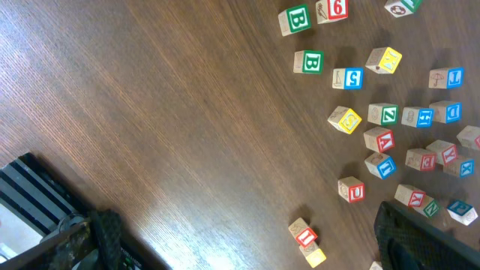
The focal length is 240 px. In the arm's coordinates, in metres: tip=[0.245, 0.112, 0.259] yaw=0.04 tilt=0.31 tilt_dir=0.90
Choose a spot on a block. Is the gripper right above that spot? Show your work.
Block: at (385, 57)
Going straight down, the gripper lands at: (202, 117)
Offset right in the image ≈ 0.271 m
Offset up in the image ≈ 0.090 m
Image right, in the arm's axes = (cos(yaw), sin(yaw)) = (cos(0.04), sin(0.04)) = (0.999, 0.040)
Image up, in the arm's axes = (-sin(yaw), cos(yaw)) = (-0.040, 0.999)
Move = offset right * image right + offset up * image up = 0.271 * (0.999, 0.040) + 0.090 * (-0.040, 0.999) = (0.267, 0.101) m
Target = tip + move = (0.245, 0.112) + (0.267, 0.101) = (0.512, 0.213) m
Length of the move = sqrt(0.267^2 + 0.101^2) = 0.285 m
Lined up (within 0.02 m)? 0.285 >= 0.02, so no
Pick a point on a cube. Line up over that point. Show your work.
Cube: at (343, 119)
Going straight down, the gripper lands at: (202, 117)
Offset right in the image ≈ 0.212 m
Offset up in the image ≈ -0.002 m
Image right, in the arm's axes = (cos(yaw), sin(yaw)) = (cos(0.04), sin(0.04)) = (0.999, 0.040)
Image up, in the arm's axes = (-sin(yaw), cos(yaw)) = (-0.040, 0.999)
Move = offset right * image right + offset up * image up = 0.212 * (0.999, 0.040) + (-0.002) * (-0.040, 0.999) = (0.212, 0.006) m
Target = tip + move = (0.245, 0.112) + (0.212, 0.006) = (0.457, 0.118) m
Length of the move = sqrt(0.212^2 + 0.006^2) = 0.212 m
Lined up already (within 0.02 m)? 0.212 >= 0.02, so no
